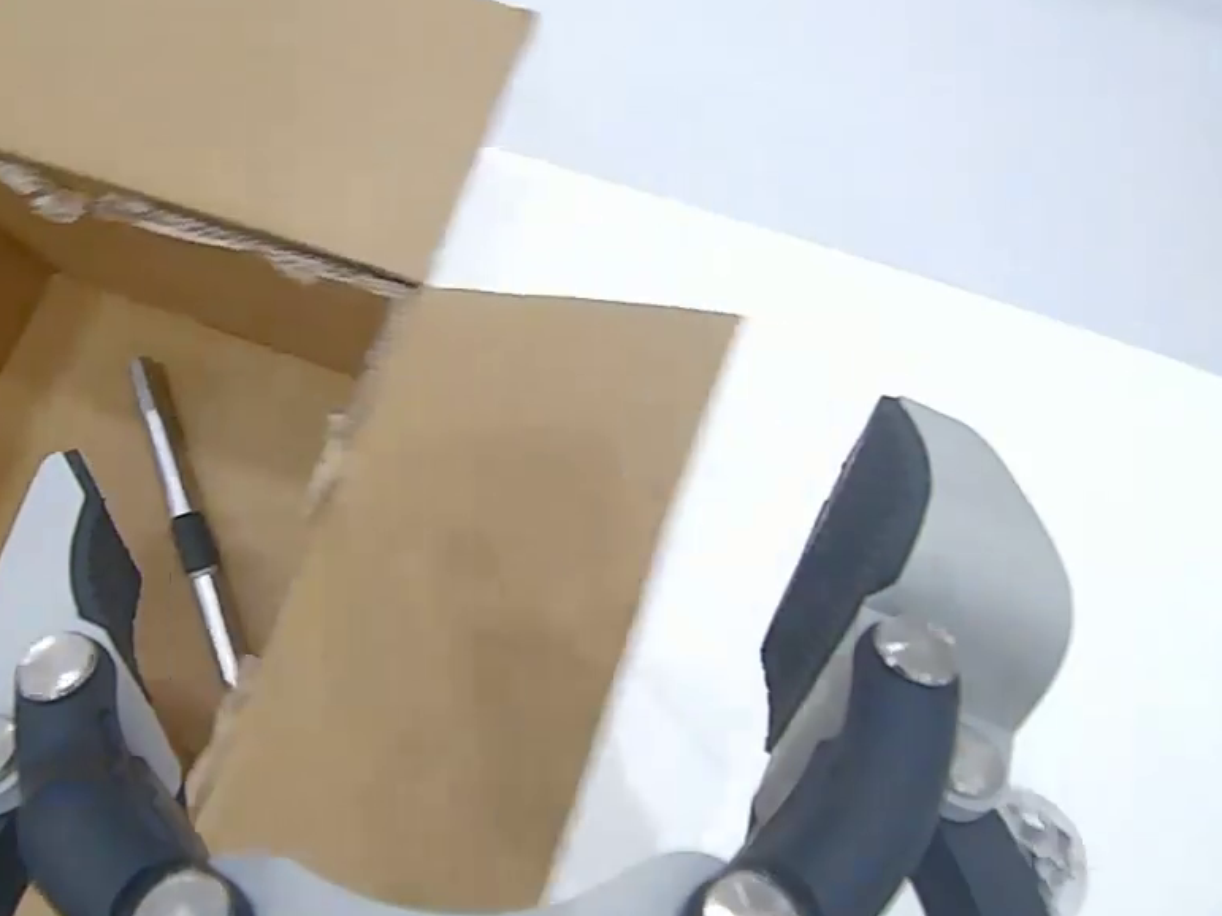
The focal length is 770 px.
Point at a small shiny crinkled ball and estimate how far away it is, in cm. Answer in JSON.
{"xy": [1053, 840], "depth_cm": 33.3}
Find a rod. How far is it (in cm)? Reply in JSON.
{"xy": [187, 522], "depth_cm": 40.4}
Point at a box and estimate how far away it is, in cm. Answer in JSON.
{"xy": [525, 572], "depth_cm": 22.5}
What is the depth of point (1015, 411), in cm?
39.1
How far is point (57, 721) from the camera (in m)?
0.076
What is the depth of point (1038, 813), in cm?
33.7
